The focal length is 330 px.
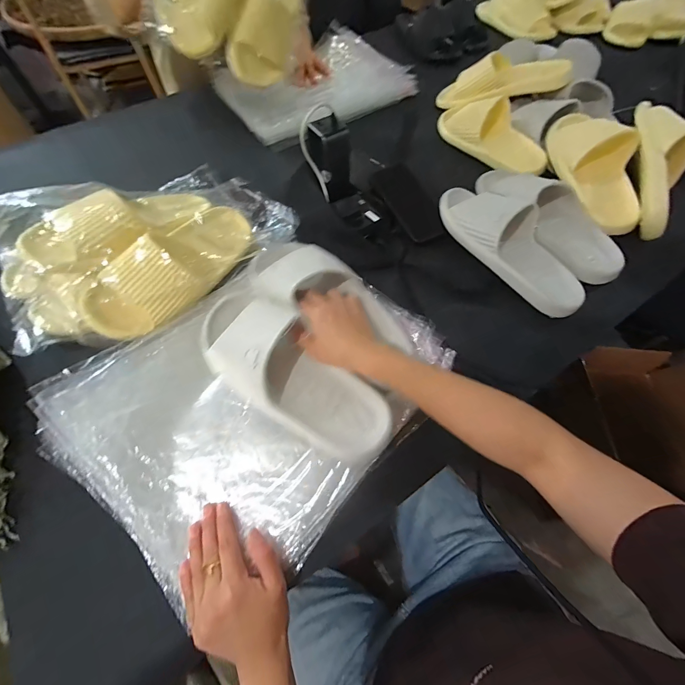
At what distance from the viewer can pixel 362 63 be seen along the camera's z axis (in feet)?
2.702

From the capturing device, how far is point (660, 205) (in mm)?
503

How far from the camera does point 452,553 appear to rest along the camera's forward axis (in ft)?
1.710

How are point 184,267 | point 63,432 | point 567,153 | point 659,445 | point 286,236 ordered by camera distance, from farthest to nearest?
point 659,445
point 567,153
point 286,236
point 184,267
point 63,432

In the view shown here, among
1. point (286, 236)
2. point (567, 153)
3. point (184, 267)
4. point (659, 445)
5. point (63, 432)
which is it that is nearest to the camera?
point (63, 432)

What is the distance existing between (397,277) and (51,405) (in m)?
0.468

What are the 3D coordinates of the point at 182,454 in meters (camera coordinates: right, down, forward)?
(-0.186, 0.130, 0.379)

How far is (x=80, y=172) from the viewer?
28.43 inches

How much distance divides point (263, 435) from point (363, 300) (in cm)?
21.3

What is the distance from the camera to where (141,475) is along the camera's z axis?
1.170ft

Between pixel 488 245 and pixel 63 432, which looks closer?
pixel 63 432

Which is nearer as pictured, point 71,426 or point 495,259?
point 71,426

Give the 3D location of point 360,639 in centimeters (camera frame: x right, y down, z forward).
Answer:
(2.7, 46.3, 50.7)

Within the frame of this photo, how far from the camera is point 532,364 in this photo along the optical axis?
475 millimetres

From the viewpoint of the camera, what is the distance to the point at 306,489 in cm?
36.0

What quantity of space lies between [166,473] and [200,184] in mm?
516

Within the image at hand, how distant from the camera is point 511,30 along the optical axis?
100.2 cm

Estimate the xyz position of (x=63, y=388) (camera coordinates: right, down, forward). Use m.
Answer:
(-0.316, 0.052, 0.369)

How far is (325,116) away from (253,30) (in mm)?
246

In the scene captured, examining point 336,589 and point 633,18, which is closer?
point 336,589

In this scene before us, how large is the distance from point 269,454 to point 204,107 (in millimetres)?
893

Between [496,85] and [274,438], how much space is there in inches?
31.79

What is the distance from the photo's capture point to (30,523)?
0.387 m
